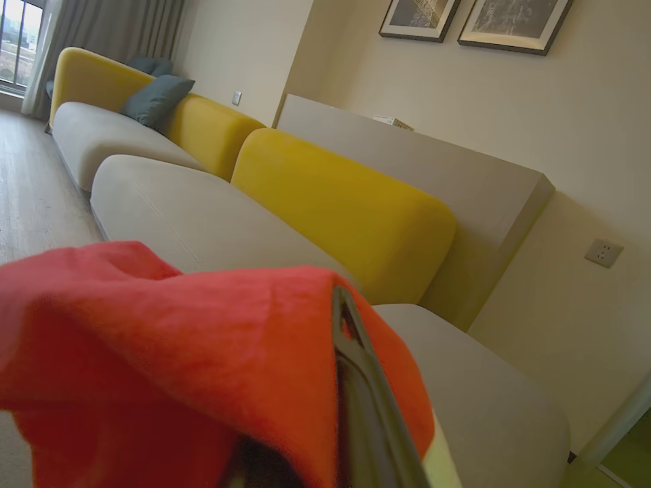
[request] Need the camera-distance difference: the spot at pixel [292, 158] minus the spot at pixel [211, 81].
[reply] -1.20m
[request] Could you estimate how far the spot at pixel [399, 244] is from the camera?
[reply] 1.03m
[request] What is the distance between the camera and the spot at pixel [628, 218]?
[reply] 1.10m
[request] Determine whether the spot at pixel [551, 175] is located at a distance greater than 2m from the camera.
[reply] no
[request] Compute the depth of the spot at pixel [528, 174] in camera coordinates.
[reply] 1.07m
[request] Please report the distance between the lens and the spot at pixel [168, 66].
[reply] 2.78m
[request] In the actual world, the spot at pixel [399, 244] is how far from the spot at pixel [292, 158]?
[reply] 0.63m
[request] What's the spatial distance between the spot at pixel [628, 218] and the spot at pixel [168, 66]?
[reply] 3.21m
